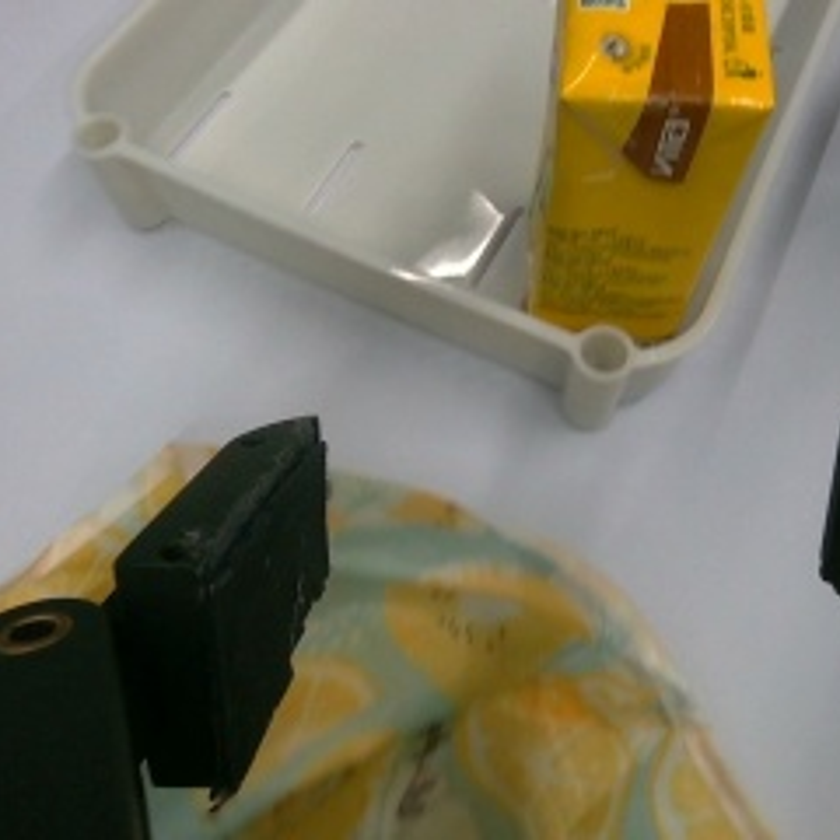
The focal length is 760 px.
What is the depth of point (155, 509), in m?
0.203
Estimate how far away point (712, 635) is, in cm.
20.8
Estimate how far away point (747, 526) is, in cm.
22.0
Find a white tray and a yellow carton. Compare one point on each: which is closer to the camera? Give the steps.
White tray: at (316, 127), depth ≈ 27.6 cm
Yellow carton: at (663, 78), depth ≈ 14.8 cm
Compare the depths: 14.8 < 27.6
Closer: yellow carton
